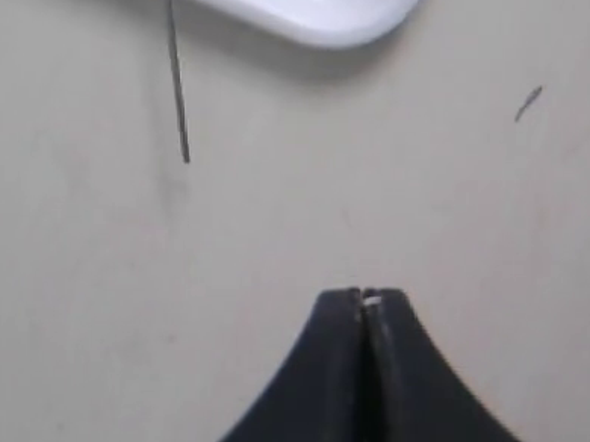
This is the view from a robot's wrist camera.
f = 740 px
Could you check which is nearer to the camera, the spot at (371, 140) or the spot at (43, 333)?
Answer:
the spot at (371, 140)
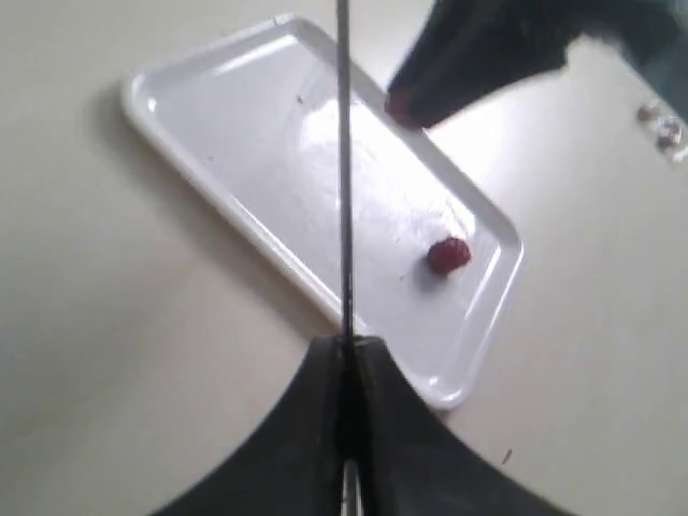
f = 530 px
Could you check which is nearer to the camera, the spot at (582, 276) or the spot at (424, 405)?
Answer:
the spot at (424, 405)
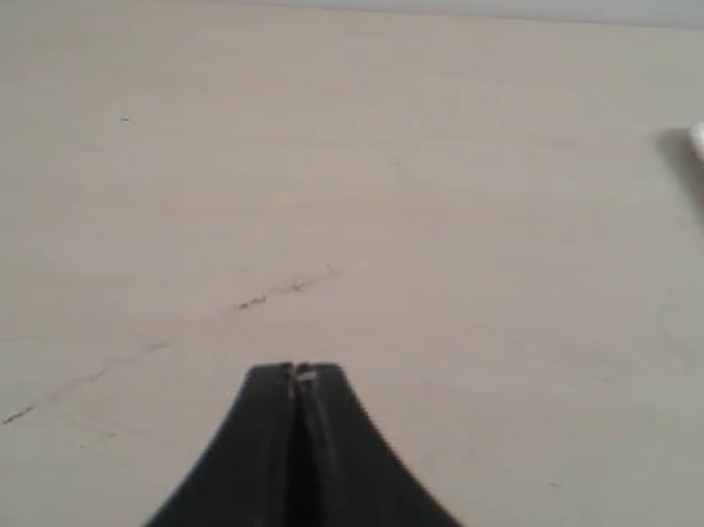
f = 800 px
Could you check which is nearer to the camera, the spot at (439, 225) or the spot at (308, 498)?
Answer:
the spot at (308, 498)
